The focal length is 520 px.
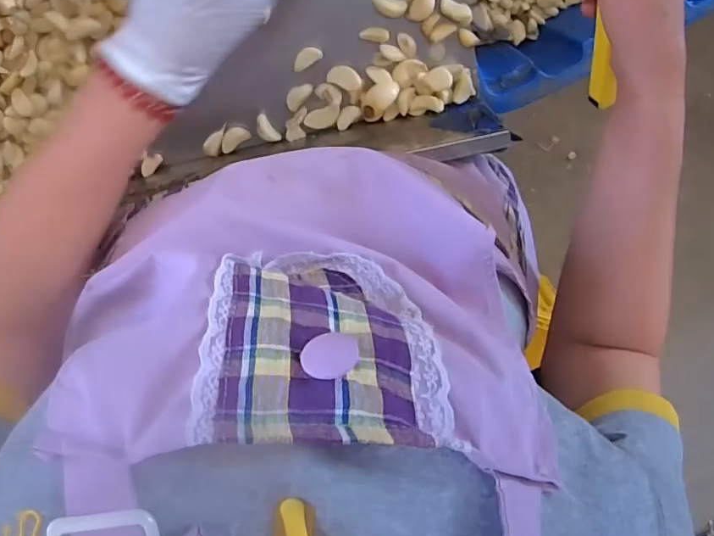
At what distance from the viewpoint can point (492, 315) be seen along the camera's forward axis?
262 millimetres

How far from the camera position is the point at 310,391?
169 mm

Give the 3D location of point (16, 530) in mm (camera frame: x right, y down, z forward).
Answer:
(-121, 107, 149)

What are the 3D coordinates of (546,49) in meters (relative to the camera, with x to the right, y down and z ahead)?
(0.222, -0.233, 0.524)

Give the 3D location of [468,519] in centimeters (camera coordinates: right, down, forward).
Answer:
(4.4, 9.3, 17.5)

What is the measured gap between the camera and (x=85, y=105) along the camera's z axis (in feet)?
0.804

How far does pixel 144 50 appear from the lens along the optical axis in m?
0.238

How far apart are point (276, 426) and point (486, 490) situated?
86 mm

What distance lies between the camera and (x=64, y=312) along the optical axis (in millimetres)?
274

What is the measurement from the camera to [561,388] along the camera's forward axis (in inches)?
14.30

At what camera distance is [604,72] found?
319 mm

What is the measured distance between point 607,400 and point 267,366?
0.720ft

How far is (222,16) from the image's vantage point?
239 mm

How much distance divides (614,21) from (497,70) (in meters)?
0.222

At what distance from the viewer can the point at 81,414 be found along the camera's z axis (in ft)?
0.563
